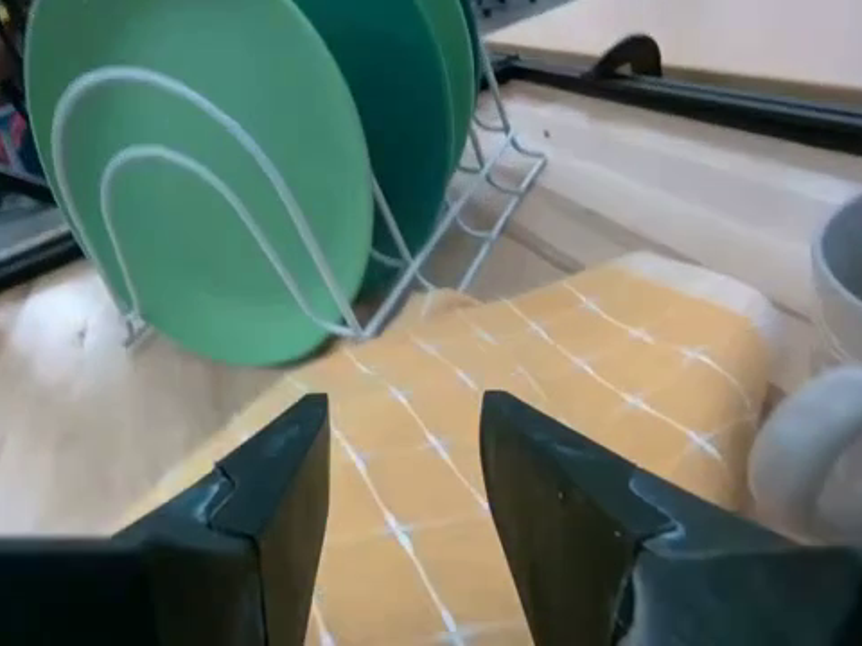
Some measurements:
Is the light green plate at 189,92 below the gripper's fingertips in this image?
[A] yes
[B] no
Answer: B
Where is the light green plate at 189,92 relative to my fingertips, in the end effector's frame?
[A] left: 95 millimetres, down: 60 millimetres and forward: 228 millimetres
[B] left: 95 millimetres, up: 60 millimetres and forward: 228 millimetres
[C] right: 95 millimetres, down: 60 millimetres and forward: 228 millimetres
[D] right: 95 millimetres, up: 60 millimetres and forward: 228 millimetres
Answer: B
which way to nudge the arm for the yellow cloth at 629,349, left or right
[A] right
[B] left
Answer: A
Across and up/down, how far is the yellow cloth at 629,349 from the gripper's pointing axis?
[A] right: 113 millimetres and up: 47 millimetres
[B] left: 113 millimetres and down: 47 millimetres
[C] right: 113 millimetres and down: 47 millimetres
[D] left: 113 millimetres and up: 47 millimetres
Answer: C
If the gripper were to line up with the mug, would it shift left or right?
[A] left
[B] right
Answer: B
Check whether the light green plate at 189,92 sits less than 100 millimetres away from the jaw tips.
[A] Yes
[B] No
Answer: B
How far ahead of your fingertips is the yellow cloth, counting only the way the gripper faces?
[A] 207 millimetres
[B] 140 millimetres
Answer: B
